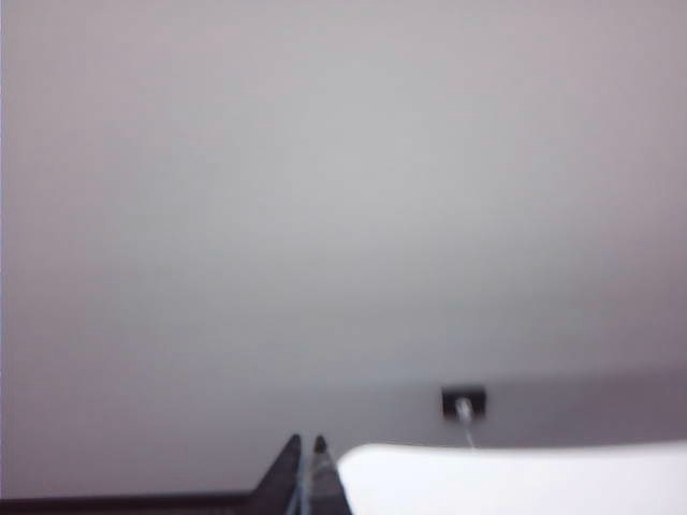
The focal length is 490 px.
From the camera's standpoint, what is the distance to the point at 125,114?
76.8 cm

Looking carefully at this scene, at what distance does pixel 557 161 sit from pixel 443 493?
49.9cm

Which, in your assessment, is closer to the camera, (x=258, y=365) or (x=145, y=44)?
(x=145, y=44)

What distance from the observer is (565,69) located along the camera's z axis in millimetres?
695

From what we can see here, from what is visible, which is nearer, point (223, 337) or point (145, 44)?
point (145, 44)

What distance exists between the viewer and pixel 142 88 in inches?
29.64

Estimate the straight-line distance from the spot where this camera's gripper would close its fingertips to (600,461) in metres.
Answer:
0.533

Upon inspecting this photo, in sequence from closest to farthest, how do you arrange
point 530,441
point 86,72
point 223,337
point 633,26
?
point 633,26 → point 86,72 → point 223,337 → point 530,441

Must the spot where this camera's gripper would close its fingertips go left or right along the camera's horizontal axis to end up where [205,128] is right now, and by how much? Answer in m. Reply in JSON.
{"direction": "left", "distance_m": 0.220}

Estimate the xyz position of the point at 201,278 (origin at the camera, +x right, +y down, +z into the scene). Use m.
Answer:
(-0.265, 0.034, 0.855)

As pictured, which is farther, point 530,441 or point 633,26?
point 530,441

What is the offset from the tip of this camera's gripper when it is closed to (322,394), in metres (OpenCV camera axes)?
(-0.051, 0.232, 0.876)

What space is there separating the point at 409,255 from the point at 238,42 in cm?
41.9

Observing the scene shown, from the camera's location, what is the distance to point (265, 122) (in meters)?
0.752

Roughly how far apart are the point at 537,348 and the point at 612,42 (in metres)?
0.508

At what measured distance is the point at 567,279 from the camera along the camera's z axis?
0.813 metres

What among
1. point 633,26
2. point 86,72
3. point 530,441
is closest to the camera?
point 633,26

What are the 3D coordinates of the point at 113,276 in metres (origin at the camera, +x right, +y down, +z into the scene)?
(-0.424, 0.031, 0.868)

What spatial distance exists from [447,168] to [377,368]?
1.320 feet

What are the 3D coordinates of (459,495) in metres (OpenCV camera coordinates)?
(0.111, 0.244, 0.506)

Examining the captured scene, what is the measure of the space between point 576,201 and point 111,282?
79.7cm

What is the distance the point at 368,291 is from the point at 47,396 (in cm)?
71.7

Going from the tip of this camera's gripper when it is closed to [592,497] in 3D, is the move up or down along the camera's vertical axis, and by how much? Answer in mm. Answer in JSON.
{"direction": "down", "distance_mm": 200}

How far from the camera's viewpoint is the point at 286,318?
34.68 inches

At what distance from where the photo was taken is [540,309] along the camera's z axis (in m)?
0.844

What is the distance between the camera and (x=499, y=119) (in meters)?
0.723

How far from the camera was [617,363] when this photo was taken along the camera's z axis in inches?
35.19
